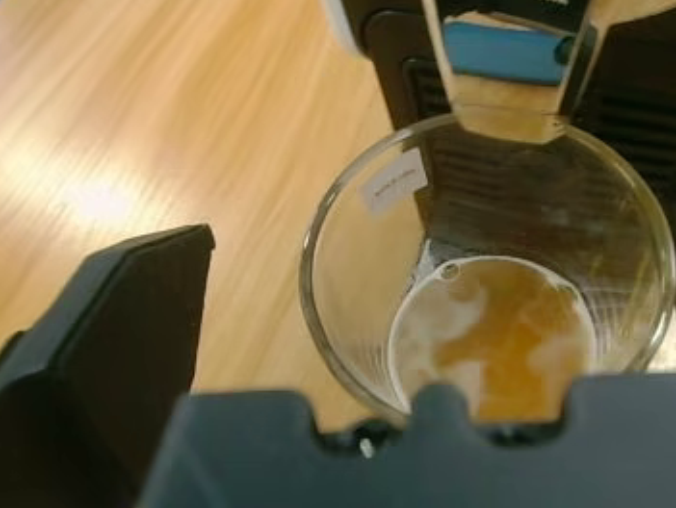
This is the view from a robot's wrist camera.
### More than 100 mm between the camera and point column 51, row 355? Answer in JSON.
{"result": false}

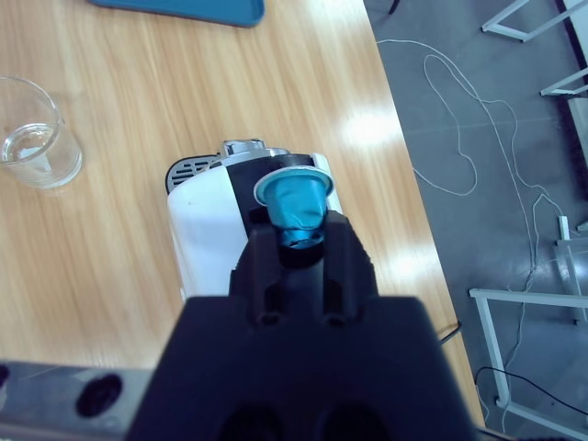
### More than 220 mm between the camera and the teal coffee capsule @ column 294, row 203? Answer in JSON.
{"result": false}

